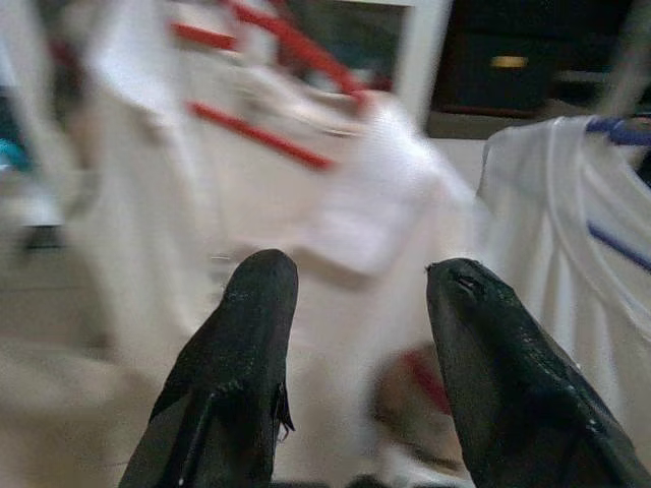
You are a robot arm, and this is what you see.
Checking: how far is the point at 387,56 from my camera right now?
852 millimetres from the camera.

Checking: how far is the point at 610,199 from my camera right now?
303 millimetres from the camera.

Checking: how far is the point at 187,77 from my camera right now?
254 millimetres from the camera.

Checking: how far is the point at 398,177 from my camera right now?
205 millimetres from the camera.

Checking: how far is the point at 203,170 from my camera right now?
282 millimetres from the camera.

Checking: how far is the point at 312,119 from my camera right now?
225 millimetres from the camera.

